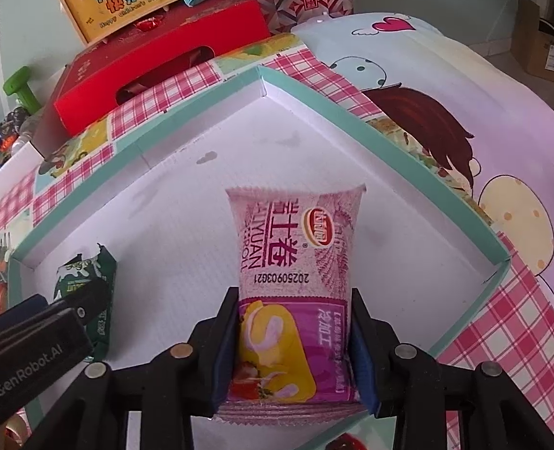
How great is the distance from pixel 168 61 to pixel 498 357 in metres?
0.462

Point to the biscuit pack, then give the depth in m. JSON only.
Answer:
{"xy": [87, 277], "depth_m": 0.161}

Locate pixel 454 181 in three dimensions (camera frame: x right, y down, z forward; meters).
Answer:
(0.111, -0.027, 0.161)

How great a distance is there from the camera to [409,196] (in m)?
0.155

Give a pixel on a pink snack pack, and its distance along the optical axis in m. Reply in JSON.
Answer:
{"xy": [294, 253], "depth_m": 0.103}

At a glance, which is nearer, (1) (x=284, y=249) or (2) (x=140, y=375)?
(2) (x=140, y=375)

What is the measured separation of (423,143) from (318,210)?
12.0 centimetres

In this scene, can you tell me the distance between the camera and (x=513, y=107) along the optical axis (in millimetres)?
180

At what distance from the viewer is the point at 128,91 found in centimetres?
34.8

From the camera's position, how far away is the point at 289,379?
0.276 ft

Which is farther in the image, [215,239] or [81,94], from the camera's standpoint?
[81,94]

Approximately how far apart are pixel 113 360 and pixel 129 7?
53.3cm

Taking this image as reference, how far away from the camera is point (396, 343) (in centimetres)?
8.0

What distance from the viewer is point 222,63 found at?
0.272 metres

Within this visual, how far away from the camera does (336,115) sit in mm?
179

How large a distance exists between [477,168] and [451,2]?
3.258 ft

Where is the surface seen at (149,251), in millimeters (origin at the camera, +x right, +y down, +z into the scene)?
(-87, 19, 189)

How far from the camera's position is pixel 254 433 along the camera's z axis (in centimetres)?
12.0

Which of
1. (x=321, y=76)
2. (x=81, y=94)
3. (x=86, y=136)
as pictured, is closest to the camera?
(x=321, y=76)
